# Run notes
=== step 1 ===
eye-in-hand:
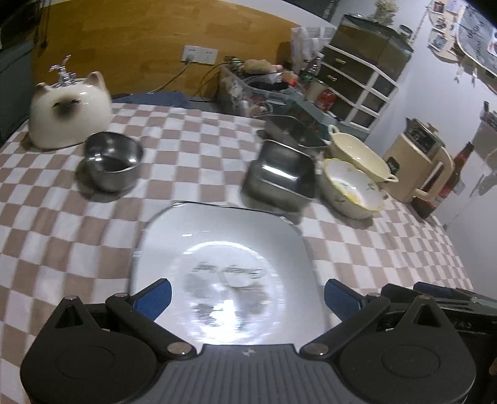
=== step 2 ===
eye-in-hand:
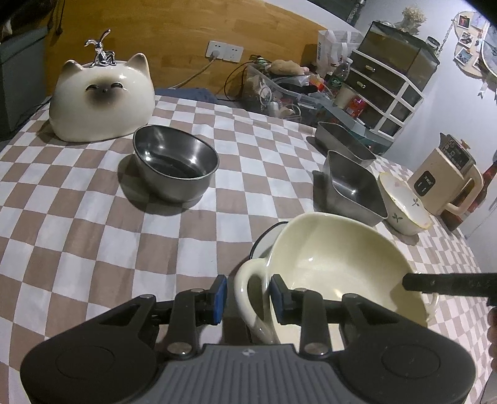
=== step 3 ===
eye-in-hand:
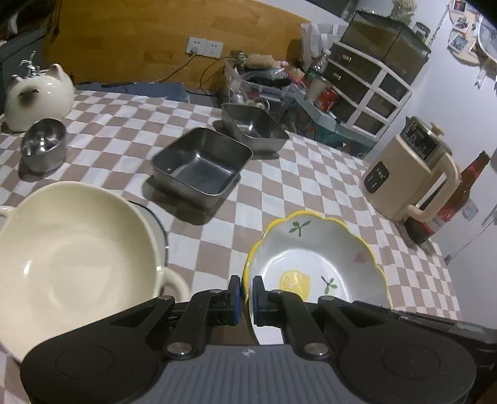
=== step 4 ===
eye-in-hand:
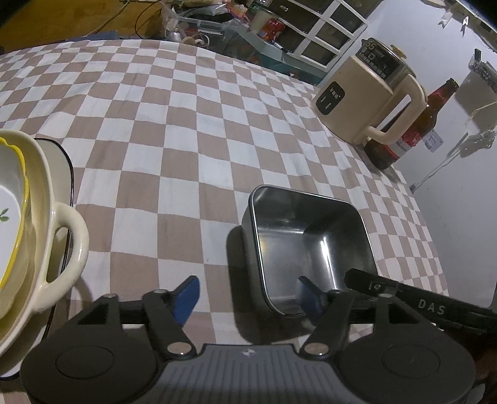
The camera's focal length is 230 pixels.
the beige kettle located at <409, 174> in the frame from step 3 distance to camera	37.3 centimetres
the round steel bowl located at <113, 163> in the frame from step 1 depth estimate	30.1 centimetres
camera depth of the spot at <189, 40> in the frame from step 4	60.9 centimetres
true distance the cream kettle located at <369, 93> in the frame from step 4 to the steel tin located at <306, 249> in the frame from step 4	32.1 centimetres
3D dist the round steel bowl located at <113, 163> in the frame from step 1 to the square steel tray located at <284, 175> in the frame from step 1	29.9 centimetres
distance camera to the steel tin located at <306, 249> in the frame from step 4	24.0 centimetres
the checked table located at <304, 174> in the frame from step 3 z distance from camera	43.4 centimetres
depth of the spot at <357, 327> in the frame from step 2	6.9 centimetres
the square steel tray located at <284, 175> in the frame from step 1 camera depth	42.5 centimetres
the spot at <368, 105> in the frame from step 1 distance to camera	77.6 centimetres
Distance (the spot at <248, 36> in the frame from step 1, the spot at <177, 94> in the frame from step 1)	47.1 centimetres
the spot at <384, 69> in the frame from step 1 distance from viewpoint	64.3 centimetres
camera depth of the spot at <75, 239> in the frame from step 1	21.8 centimetres
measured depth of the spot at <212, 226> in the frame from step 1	26.7 centimetres
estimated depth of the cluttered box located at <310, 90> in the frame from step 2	87.2 centimetres
